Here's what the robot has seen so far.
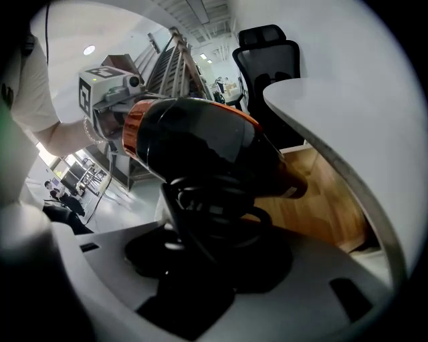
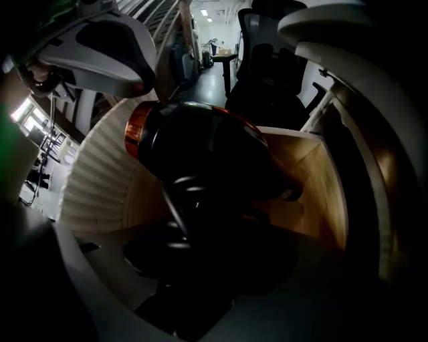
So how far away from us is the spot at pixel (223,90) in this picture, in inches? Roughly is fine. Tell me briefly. Depth: 56 inches.
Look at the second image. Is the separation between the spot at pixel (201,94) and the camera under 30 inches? no
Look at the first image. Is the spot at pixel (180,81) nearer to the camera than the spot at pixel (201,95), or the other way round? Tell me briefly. The spot at pixel (180,81) is nearer the lens.
